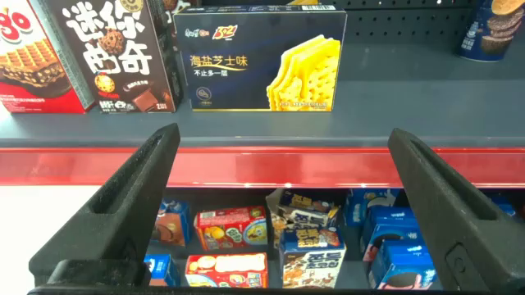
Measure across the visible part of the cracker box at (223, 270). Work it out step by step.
Actual size ≈ 15.2 cm
Opposite edges: (185, 270), (267, 270)
Apparent size = 267 − 185 = 82 px
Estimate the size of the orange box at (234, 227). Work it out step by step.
Actual size ≈ 14.7 cm
Opposite edges: (196, 231), (266, 224)
Apparent size = √((266 − 196)² + (231 − 224)²) = 70 px
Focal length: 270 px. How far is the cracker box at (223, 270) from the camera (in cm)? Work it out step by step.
Depth = focal length × actual size ÷ apparent size = 270 × 15.2 ÷ 82 = 50.0 cm
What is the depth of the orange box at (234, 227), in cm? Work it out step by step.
Depth = focal length × actual size ÷ apparent size = 270 × 14.7 ÷ 70 = 56.7 cm
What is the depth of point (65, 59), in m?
0.273
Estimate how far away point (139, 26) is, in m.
0.251
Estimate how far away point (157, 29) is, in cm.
25.8
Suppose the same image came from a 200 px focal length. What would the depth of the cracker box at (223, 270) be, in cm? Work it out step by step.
Depth = focal length × actual size ÷ apparent size = 200 × 15.2 ÷ 82 = 37.1 cm
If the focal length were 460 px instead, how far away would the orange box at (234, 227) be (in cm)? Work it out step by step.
Depth = focal length × actual size ÷ apparent size = 460 × 14.7 ÷ 70 = 96.6 cm
